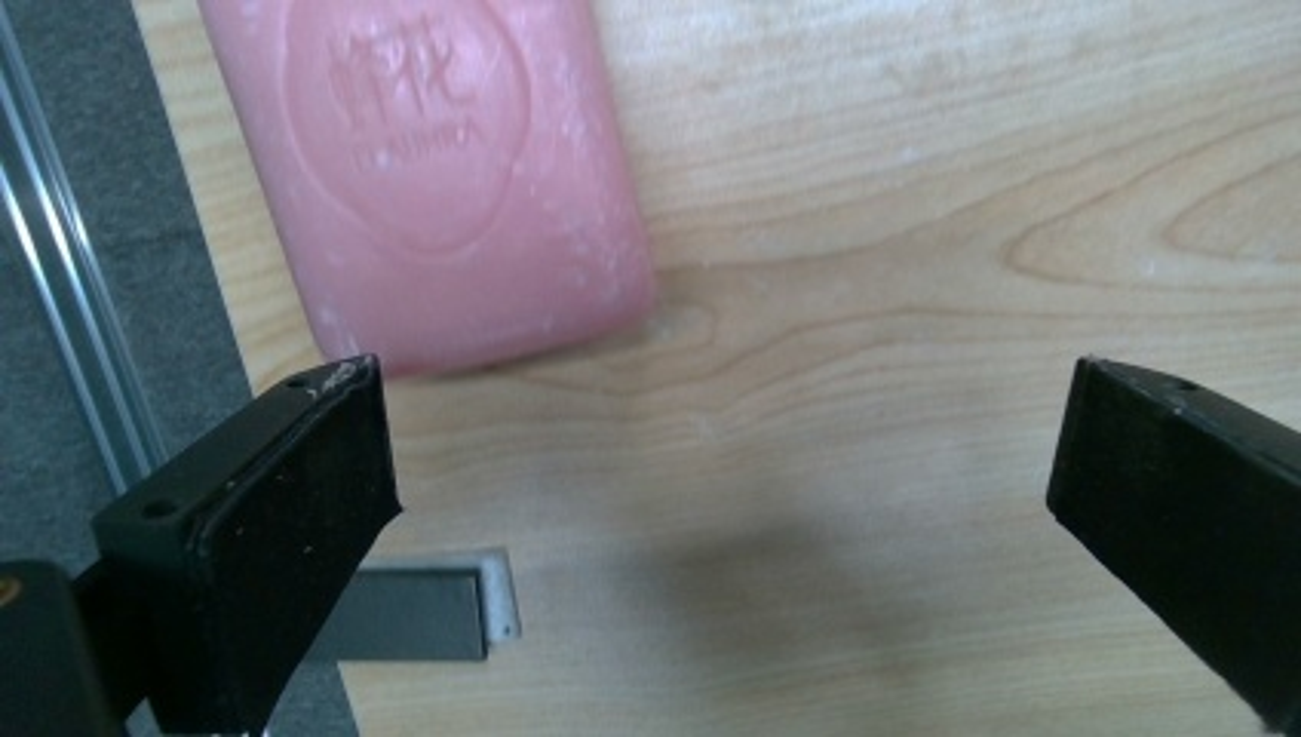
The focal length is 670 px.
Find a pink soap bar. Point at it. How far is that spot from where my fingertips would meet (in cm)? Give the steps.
Where the fingertips would meet: at (710, 380), depth ≈ 11.2 cm
Pink soap bar: at (428, 170), depth ≈ 9.1 cm
Ahead = object depth − fingertip depth = 9.1 − 11.2 = -2.1 cm
Right of the fingertips ≈ -4.0 cm
Down from the fingertips ≈ -2.9 cm
Distance = √(ahead² + right² + down²) = √((-2.1)² + (-4.0)² + (-2.9)²) = 5.4 cm
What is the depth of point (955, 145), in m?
0.117
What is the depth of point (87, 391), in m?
0.860
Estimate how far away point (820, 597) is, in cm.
13.9
